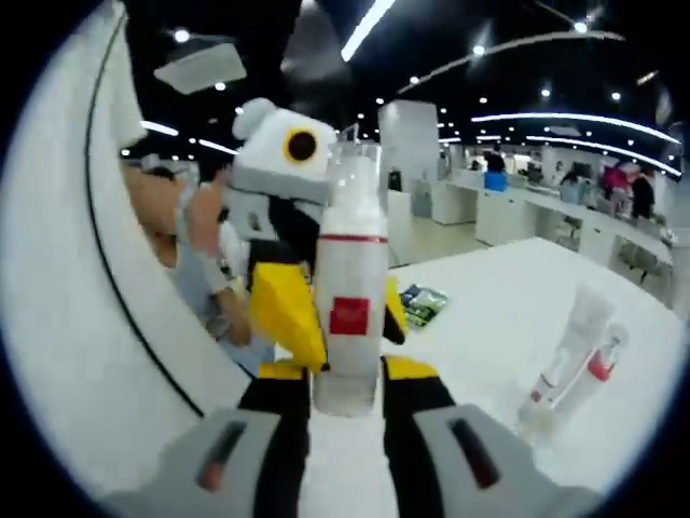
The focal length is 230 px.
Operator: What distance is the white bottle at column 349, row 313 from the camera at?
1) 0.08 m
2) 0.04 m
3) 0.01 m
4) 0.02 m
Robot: 1)
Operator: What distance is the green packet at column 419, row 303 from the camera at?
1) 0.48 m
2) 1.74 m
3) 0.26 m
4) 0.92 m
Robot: 1)
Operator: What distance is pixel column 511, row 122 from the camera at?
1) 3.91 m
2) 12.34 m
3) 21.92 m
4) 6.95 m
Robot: 1)
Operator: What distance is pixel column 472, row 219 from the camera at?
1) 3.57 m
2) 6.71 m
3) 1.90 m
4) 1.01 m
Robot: 1)
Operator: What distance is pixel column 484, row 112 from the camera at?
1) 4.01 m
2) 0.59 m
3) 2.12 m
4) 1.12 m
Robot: 1)
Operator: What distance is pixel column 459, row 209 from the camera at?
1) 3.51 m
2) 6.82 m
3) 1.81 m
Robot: 1)
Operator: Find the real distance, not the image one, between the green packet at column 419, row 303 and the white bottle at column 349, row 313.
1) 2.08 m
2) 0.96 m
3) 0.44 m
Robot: 3)
